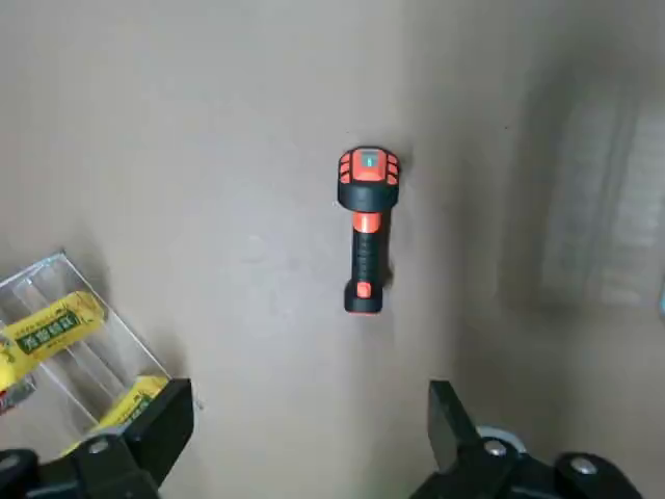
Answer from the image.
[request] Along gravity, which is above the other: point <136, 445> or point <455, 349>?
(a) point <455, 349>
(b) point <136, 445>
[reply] b
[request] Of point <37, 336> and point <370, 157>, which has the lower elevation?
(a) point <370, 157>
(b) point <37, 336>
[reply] a
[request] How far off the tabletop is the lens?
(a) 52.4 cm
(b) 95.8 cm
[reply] a
